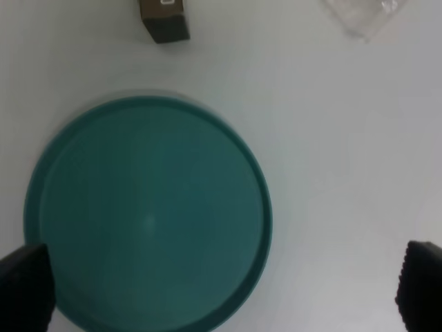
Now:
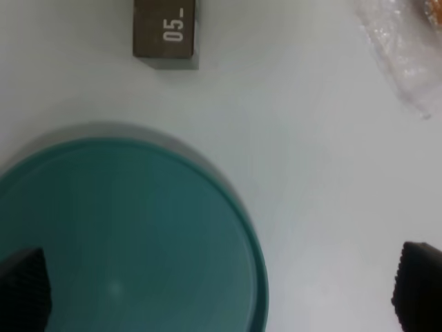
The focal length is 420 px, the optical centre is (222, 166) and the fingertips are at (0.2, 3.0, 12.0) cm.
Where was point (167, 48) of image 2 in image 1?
[164, 9]
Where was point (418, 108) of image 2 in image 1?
[359, 36]
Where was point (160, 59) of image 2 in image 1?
[161, 18]
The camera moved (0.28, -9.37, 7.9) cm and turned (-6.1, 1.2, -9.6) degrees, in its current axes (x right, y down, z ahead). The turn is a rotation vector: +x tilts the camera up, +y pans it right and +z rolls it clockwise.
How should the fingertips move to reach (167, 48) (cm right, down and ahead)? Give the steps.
Match in image 1: (164, 9)
Lens distortion: small
Without the rotation = (164, 9) rotated by (6.1, -1.2, 9.6) degrees = (184, -53)
Disparity in y = -53 - 48 = -101 px
Pixels from centre = -53 - 166 = -219 px
Depth = (focal length * move down - pixels from centre * move ahead) / disparity = (420 * (-9.37) - (-219) * 7.9) / (-101) = (-3935.4 - (-1730.1)) / (-101) = -2205.3 / (-101) = 21.8 cm
Right of the camera = (x - centre x) * depth / focal length = (167 - 222) * 21.8 / 420 = -2.9 cm
Down from the camera = (y - centre y) * depth / focal length = (48 - 166) * 21.8 / 420 = -6.1 cm
Offset = (right, down, depth) - fingertips = (-2.9, -6.1, 21.8) - (0.2, 3.0, 12.0) = (-3.1, -9.1, 9.8) cm
Between the fingers? no
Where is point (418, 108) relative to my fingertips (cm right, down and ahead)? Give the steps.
Match in image 1: (359, 36)
Lens distortion: small
Without the rotation = (359, 36) rotated by (6.1, -1.2, 9.6) degrees = (378, 12)
Disparity in y = 12 - 108 = -96 px
Pixels from centre = 12 - 166 = -154 px
Depth = (focal length * move down - pixels from centre * move ahead) / disparity = (420 * (-9.37) - (-154) * 7.9) / (-96) = (-3935.4 - (-1216.6)) / (-96) = -2718.8 / (-96) = 28.3 cm
Right of the camera: about 13.0 cm
Down from the camera: about -3.8 cm
Offset = (right, down, depth) - fingertips = (13.0, -3.8, 28.3) - (0.2, 3.0, 12.0) = (12.8, -6.8, 16.3) cm
Between the fingers? no
